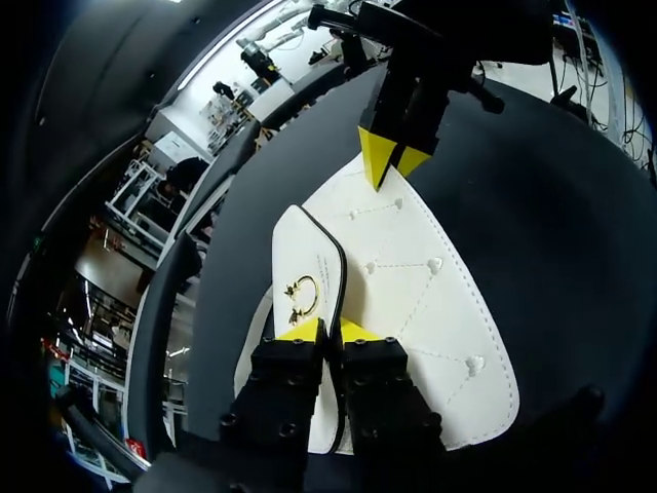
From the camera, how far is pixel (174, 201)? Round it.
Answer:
322 cm
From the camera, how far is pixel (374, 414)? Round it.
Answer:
5 cm
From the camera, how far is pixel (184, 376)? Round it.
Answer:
150 cm
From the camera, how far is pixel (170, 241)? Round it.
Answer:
133 cm
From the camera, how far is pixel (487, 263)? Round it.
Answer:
12 cm
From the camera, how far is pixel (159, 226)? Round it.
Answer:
252 cm
